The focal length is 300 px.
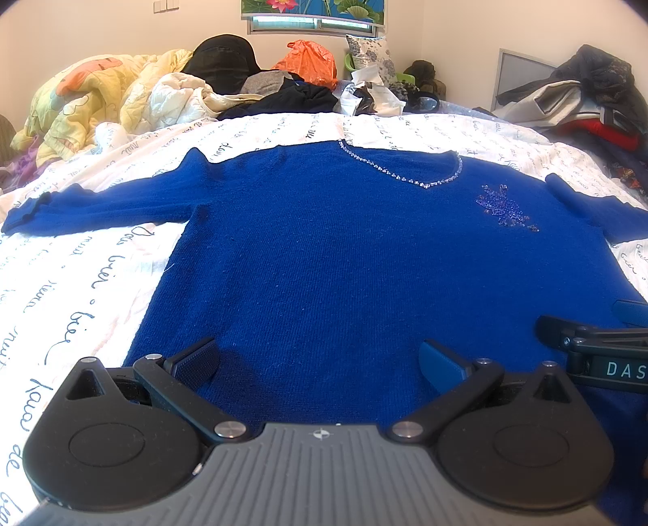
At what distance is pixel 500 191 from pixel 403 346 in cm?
28.0

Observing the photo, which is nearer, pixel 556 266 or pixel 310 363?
pixel 310 363

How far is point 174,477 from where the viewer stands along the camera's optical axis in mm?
41

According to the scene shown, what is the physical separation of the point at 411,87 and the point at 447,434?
3.633 feet

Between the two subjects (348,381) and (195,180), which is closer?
(348,381)

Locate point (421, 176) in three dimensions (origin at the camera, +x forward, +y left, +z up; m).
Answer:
(0.327, -0.119, 0.112)

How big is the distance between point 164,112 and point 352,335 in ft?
2.383

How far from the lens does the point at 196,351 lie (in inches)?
4.75

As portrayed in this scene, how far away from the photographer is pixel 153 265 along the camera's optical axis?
20.0 cm

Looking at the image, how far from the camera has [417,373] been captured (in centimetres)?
13.5

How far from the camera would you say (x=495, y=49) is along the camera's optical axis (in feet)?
5.207

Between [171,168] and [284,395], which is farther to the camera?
[171,168]

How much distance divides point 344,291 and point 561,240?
0.236 meters

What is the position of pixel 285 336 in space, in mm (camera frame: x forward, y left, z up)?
(153, 18, -33)

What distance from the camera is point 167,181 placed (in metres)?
0.315

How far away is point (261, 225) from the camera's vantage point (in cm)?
23.1

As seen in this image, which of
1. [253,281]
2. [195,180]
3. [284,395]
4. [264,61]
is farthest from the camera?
[264,61]

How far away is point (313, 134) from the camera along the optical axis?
0.464m

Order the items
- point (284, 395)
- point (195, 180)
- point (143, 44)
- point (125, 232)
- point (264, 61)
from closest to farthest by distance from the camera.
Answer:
point (284, 395) → point (125, 232) → point (195, 180) → point (143, 44) → point (264, 61)

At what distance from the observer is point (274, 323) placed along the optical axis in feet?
0.524

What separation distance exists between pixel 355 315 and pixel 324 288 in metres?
0.027

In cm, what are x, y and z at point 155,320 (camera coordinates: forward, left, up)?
(15.3, 9.4, -2.8)

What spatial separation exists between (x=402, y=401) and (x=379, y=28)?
284.3 centimetres
